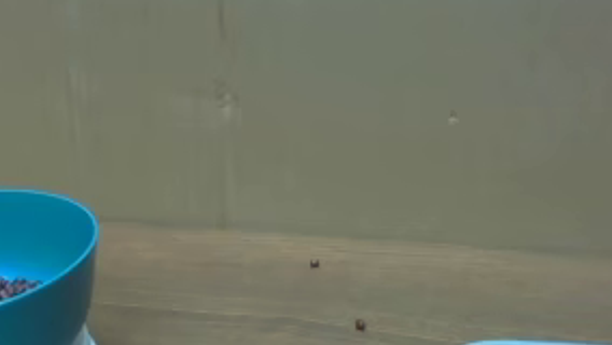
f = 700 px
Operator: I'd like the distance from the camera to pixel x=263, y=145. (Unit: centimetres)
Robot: roughly 62.3 cm
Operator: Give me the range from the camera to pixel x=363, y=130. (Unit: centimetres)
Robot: roughly 60.5 cm
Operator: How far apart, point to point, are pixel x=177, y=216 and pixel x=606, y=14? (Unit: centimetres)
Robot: roughly 38.9 cm
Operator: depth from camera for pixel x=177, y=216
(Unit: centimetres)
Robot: roughly 65.6 cm
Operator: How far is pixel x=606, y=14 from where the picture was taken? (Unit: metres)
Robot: roughly 0.552 m
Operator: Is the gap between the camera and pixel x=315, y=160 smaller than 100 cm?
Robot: yes
